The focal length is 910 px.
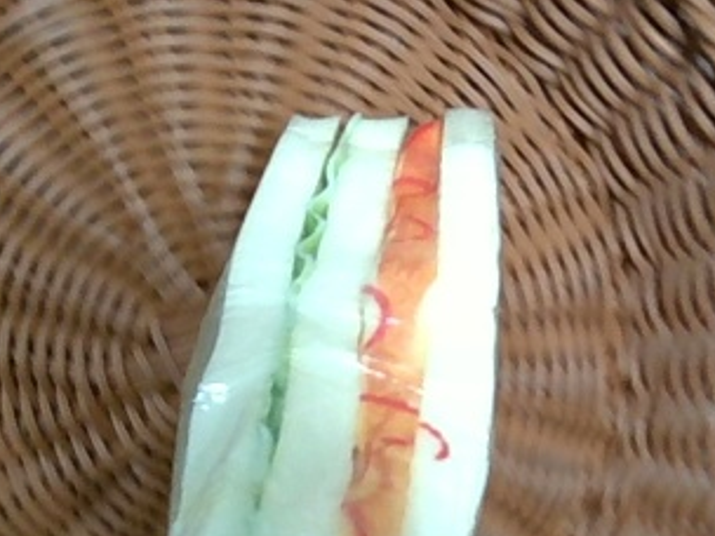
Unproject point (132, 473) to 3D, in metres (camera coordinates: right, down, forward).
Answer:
(-0.061, 0.056, 0.247)

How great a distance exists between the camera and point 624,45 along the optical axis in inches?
8.89

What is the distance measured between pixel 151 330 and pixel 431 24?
4.36 inches

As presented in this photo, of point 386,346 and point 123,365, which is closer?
point 386,346

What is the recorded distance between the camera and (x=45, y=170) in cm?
24.3

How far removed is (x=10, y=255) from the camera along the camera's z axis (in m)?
0.242

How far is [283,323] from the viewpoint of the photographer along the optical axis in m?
0.156

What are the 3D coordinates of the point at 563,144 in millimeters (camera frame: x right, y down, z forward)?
(56, -33, 251)

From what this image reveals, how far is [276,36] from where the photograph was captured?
0.809ft

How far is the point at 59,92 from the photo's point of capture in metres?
0.243

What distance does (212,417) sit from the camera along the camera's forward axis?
0.149 meters

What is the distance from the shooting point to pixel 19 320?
24.2 cm

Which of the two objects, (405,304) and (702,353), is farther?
(702,353)

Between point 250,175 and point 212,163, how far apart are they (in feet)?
0.034

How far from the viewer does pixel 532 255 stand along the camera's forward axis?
24.7 centimetres

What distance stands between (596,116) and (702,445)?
0.091m

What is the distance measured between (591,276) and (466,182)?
0.295 feet

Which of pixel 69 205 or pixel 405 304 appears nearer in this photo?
pixel 405 304

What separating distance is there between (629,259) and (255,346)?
135 millimetres

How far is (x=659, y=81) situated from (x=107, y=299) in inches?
5.98

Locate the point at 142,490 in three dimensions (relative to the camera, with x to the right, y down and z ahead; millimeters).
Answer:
(-59, 61, 246)
